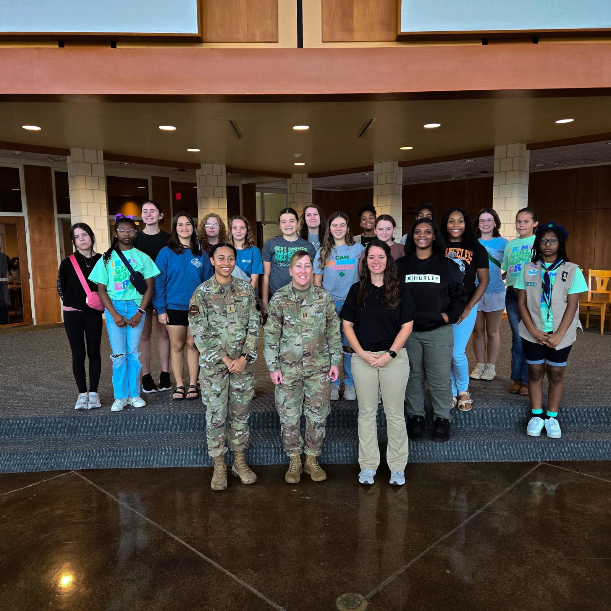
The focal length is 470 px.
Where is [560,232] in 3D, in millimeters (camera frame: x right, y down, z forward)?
(1846, -530, 3375)

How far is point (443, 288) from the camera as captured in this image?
3219 millimetres

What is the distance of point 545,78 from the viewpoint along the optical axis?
183 inches

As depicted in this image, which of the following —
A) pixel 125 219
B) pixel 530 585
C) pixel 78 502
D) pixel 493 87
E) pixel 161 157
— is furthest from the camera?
pixel 161 157

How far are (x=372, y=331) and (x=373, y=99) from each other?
3.03 m

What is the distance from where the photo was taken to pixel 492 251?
4.48 m

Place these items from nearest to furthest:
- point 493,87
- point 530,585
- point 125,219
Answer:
point 530,585 < point 125,219 < point 493,87

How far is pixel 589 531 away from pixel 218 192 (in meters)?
9.04

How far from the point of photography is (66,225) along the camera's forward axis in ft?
33.1

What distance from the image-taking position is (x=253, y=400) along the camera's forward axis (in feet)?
13.6

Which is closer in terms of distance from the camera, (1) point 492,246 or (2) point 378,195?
(1) point 492,246

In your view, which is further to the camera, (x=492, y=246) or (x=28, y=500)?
(x=492, y=246)

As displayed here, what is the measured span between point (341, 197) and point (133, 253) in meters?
12.9

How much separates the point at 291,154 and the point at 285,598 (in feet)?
26.5

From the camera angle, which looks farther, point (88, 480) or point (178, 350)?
point (178, 350)

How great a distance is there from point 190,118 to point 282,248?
3.28 meters

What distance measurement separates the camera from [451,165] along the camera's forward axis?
10.8 metres

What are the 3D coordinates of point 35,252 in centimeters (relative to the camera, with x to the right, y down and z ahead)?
(-552, -108, 954)

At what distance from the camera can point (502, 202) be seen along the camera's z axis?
838cm

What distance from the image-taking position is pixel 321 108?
566 cm

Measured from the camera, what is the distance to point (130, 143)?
306 inches

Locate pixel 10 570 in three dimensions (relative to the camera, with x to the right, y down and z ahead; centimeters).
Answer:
(-149, 134, 235)

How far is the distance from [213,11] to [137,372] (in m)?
3.57
